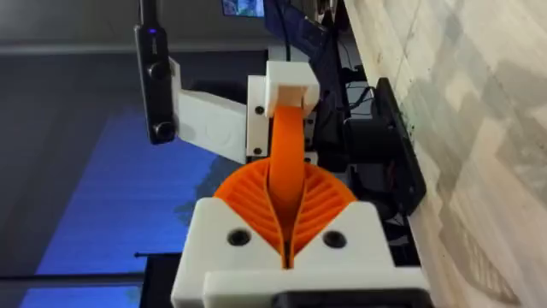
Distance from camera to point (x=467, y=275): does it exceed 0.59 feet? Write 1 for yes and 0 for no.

1

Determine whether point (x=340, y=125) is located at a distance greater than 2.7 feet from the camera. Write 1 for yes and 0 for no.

0

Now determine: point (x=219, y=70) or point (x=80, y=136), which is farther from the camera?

point (x=219, y=70)

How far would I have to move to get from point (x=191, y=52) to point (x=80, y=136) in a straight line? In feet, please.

5.1 feet

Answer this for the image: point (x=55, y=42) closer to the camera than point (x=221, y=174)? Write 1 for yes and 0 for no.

0

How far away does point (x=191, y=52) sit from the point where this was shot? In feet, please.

12.4 feet

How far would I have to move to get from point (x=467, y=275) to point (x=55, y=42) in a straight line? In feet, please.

14.2 feet

